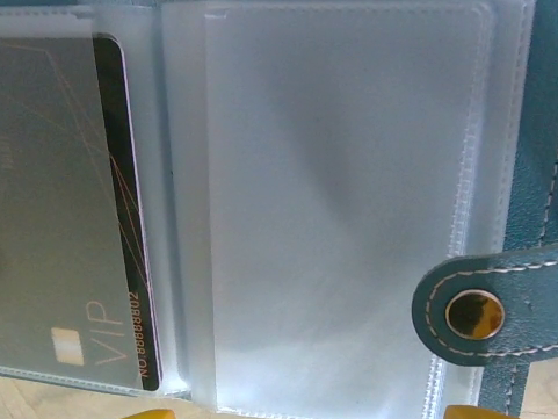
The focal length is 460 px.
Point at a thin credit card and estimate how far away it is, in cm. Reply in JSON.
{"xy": [40, 190], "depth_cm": 10.6}
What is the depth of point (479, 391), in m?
0.10
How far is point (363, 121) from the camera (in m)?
0.09
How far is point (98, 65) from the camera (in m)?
0.09
